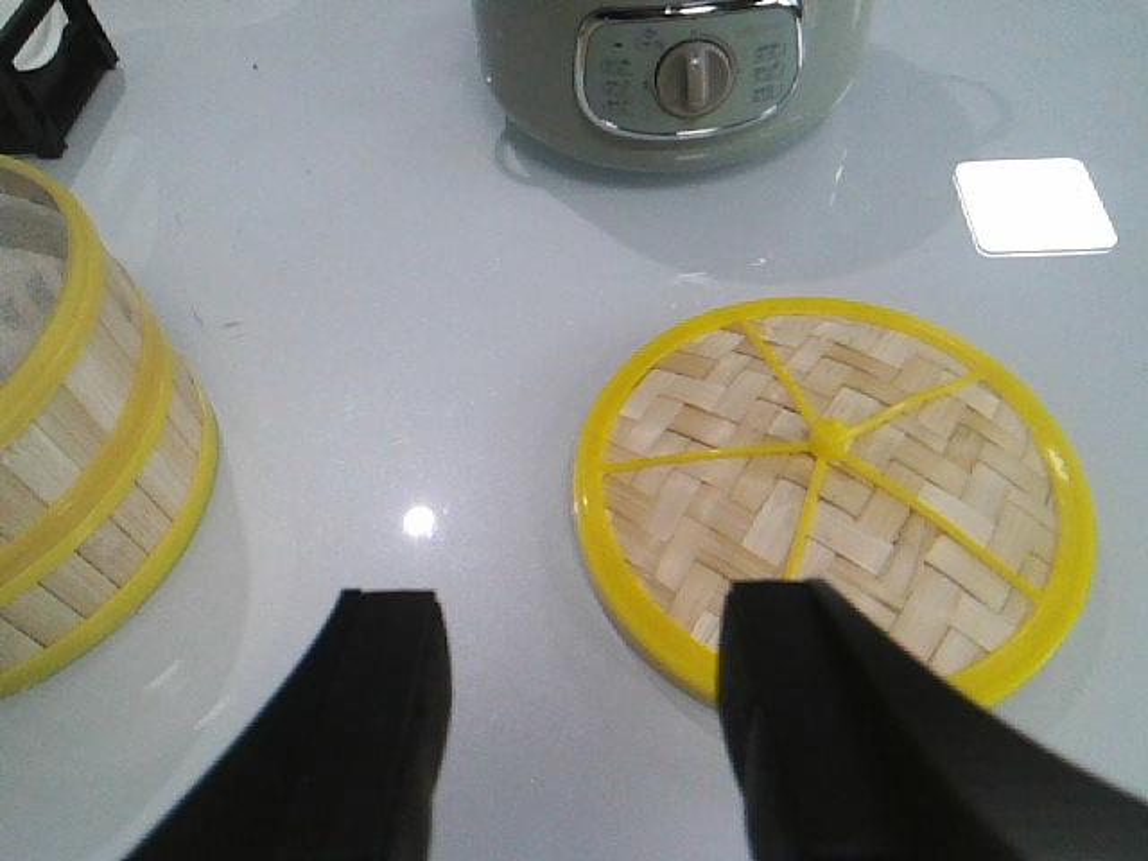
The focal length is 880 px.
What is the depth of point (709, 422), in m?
0.406
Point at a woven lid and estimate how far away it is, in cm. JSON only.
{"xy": [834, 440], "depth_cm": 38.1}
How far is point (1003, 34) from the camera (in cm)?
62.4
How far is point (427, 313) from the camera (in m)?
0.507
